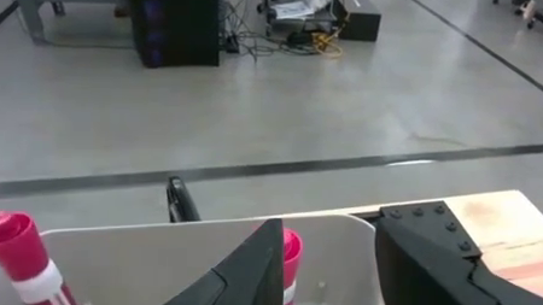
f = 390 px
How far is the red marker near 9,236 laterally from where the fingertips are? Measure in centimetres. left by 11.2 cm
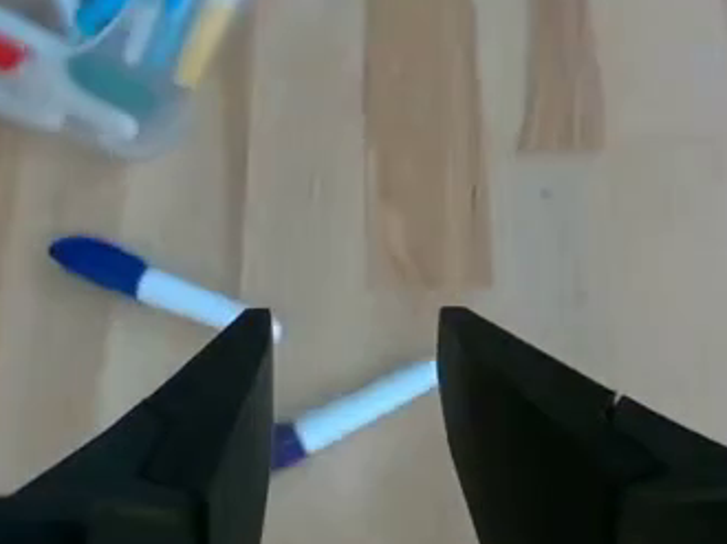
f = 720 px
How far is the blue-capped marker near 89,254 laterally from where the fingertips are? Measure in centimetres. left by 8.6 cm
